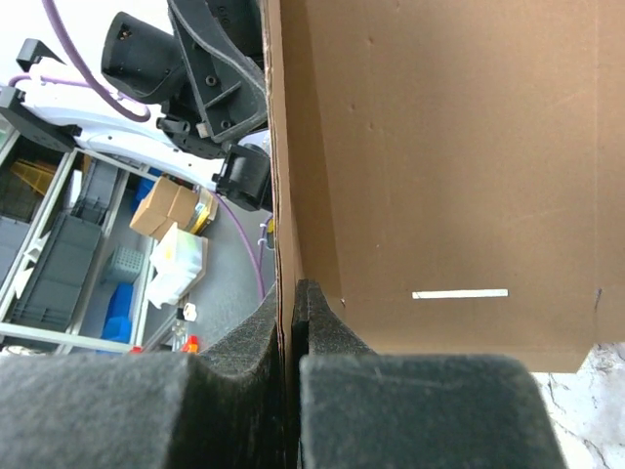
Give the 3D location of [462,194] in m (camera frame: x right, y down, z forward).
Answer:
(0.073, -0.020, 0.189)

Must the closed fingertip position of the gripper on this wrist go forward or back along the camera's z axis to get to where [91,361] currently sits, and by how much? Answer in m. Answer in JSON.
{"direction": "back", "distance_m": 0.115}

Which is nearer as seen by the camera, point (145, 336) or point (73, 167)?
point (145, 336)

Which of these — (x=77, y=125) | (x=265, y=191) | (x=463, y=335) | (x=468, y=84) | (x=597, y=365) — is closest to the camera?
(x=468, y=84)

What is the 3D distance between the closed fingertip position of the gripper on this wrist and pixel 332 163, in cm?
6.7

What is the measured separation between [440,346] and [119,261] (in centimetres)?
249.5

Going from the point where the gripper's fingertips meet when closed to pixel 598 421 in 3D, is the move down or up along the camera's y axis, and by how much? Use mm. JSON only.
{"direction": "down", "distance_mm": 99}

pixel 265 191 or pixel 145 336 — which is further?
pixel 145 336

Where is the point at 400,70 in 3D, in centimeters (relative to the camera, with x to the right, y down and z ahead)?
(4.0, -7.7, 17.9)

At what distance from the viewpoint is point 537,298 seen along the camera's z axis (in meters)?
0.194

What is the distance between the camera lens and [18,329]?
166.2 centimetres

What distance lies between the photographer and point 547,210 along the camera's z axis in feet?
0.613

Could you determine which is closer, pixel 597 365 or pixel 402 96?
pixel 402 96

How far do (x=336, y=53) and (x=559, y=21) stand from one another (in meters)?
0.100

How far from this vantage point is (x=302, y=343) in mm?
86

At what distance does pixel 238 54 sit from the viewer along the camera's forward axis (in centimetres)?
21.6

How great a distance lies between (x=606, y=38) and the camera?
0.553 feet

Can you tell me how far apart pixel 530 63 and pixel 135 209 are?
2.918 metres

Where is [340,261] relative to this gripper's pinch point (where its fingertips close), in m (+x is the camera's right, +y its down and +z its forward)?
(0.020, -0.006, 0.047)

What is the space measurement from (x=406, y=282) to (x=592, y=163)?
103 mm

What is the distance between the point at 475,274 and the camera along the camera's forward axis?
0.637 ft

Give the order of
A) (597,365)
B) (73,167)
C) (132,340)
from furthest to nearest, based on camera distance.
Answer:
(73,167) > (132,340) > (597,365)

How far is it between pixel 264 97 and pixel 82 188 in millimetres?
2527

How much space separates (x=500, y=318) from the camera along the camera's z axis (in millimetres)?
197

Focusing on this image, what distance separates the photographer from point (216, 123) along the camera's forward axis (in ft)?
0.837

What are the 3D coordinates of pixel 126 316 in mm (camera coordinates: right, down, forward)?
(-1096, 465, 2229)

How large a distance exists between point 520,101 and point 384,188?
0.075 m
